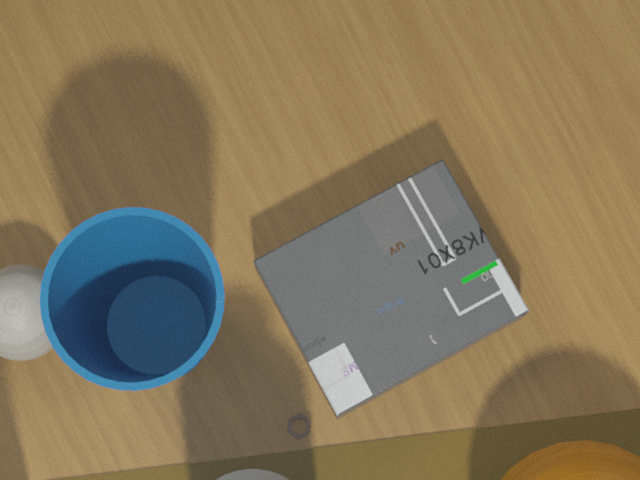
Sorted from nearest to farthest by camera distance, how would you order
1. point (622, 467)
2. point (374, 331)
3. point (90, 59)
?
point (622, 467) → point (374, 331) → point (90, 59)

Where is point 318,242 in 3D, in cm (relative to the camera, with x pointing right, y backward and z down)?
(-0.1, -70.7, 0.1)

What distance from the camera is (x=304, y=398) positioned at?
2.378 ft

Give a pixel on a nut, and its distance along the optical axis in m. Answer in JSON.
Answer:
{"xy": [296, 418], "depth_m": 0.718}

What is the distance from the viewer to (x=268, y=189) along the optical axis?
0.74 m

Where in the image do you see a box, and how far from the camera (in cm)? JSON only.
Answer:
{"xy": [390, 288], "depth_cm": 70.4}

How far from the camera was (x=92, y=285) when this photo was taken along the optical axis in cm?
68.9

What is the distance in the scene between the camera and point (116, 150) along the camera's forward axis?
0.74m

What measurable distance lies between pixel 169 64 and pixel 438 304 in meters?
0.16

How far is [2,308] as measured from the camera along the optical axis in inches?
27.22

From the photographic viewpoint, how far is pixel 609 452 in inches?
26.18

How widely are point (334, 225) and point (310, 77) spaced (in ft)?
0.25

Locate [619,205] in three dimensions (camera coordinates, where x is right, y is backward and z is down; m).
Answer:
(0.129, -0.738, -0.015)

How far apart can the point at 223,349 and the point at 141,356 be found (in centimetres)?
3.5

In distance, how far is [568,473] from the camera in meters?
0.65

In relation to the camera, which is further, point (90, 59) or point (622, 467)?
point (90, 59)

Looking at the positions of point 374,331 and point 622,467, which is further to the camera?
point 374,331

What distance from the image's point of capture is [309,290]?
2.308 ft
